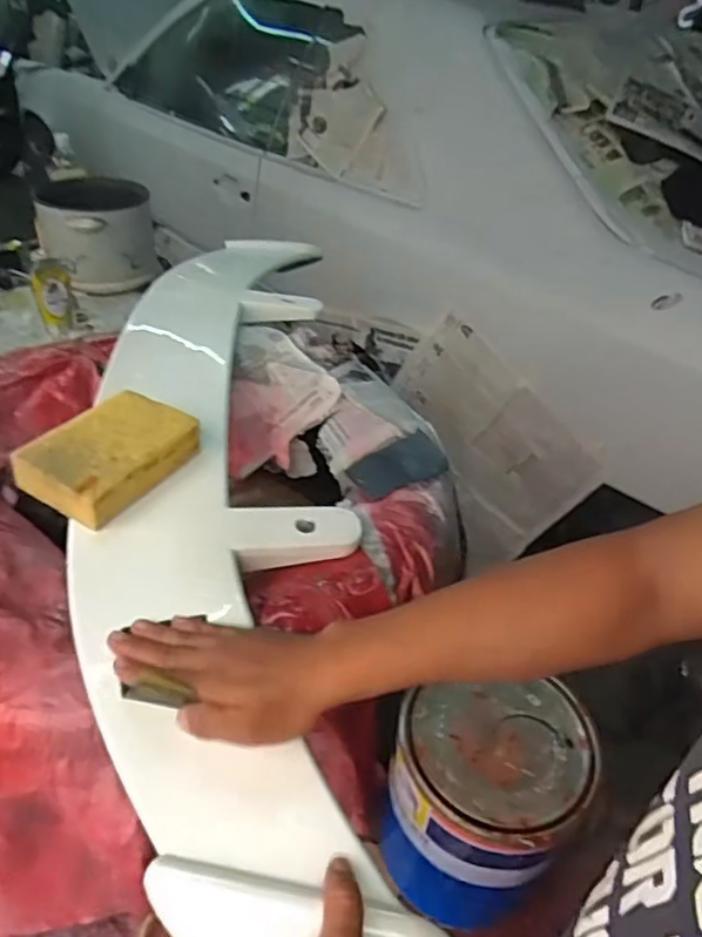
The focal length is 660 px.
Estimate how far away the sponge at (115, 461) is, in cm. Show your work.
Edge pixels: (36, 500), (190, 415)
Actual size ≈ 17.4 cm
Apparent size = sqrt((190 - 36)^2 + (500 - 415)^2) = 176 px
Distance = focal length * actual size / apparent size = 660 * 17.4 / 176 = 65.2 cm
